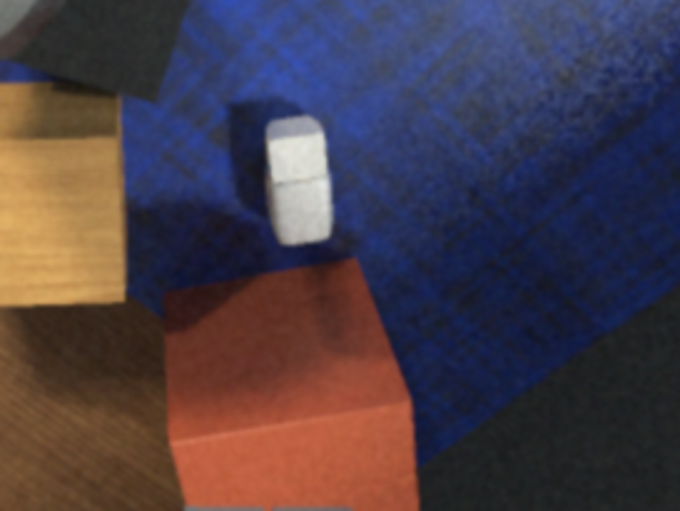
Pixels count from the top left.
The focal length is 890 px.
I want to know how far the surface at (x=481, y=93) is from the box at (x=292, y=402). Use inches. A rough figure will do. 5
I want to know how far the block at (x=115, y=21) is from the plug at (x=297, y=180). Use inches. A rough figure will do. 3
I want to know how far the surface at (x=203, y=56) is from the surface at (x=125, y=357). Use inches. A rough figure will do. 5
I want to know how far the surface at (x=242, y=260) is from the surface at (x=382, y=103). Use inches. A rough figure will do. 3
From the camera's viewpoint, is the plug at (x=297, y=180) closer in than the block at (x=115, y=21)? no
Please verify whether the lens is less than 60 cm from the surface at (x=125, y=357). yes
